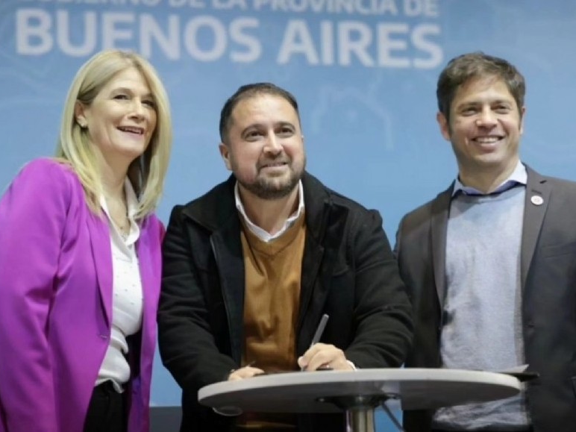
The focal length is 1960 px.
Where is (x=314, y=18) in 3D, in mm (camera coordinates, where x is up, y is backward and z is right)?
(710, -7041, 95)

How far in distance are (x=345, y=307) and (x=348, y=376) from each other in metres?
1.62

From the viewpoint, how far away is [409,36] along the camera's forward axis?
7.10 metres

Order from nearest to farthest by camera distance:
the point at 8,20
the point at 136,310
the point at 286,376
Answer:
1. the point at 286,376
2. the point at 136,310
3. the point at 8,20

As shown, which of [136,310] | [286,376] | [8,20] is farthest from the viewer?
[8,20]

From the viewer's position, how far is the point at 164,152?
5.69 m

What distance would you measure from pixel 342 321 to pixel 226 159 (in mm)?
715

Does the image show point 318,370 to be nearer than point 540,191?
Yes

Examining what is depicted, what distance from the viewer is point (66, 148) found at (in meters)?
5.46

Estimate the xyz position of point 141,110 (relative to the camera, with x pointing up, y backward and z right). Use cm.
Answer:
(30, -552, -41)

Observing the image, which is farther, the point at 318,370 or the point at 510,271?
the point at 510,271

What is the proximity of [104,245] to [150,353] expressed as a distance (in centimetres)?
34

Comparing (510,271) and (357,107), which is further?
(357,107)

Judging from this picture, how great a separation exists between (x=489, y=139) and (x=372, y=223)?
67cm

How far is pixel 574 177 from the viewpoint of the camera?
7.09 metres

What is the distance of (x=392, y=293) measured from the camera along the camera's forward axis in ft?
17.2

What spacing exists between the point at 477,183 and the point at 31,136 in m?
1.52

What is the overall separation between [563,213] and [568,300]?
0.30m

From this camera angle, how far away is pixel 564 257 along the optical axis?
5.67 m

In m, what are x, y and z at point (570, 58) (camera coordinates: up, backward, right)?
(0.59, -7.32, 1.05)

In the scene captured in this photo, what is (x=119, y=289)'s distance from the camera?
17.2 ft

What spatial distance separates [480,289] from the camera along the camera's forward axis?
574cm

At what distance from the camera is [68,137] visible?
5471 mm
